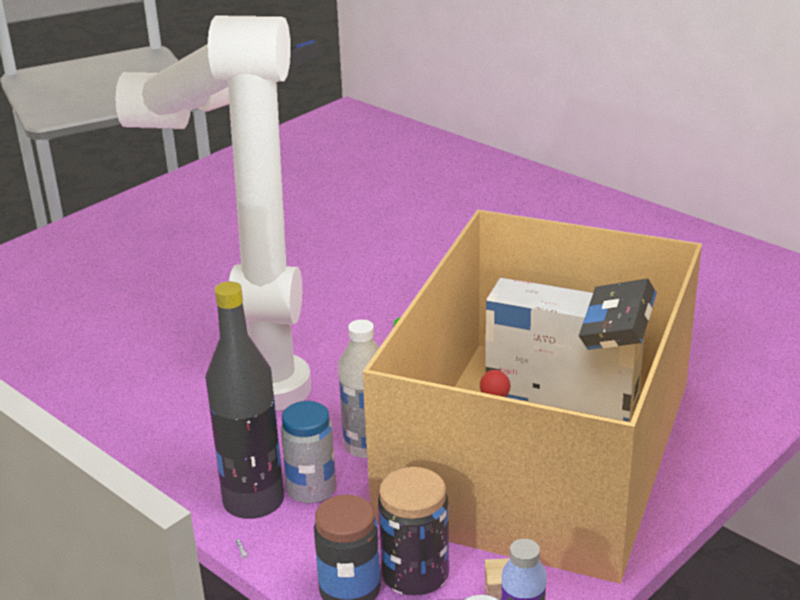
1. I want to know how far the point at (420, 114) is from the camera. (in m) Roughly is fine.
2.5 m
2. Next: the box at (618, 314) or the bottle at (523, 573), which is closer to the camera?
The bottle
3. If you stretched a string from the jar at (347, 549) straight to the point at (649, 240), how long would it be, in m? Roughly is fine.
0.6 m
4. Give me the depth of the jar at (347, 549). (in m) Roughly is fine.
1.3 m
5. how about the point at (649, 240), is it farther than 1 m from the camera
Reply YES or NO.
YES
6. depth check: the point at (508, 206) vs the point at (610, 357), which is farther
The point at (508, 206)
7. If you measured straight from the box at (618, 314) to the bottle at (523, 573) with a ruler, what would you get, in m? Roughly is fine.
0.4 m
